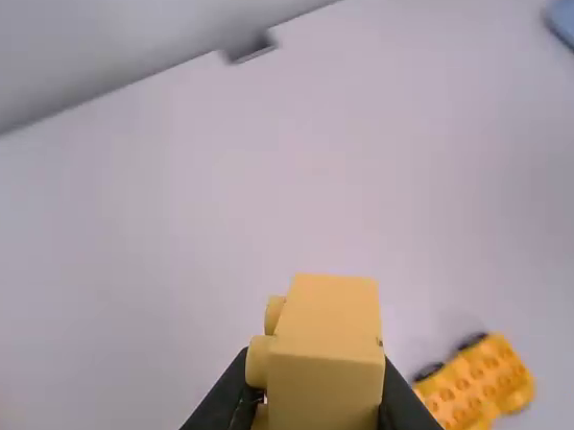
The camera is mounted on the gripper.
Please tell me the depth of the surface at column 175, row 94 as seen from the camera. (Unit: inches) ~17.6 in
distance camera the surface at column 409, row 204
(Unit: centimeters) ~39.7 cm
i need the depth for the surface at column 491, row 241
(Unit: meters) ~0.383 m
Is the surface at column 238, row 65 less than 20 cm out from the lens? no
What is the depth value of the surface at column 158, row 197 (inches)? ~15.5 in
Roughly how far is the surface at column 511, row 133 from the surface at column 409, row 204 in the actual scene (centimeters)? ~15.4 cm
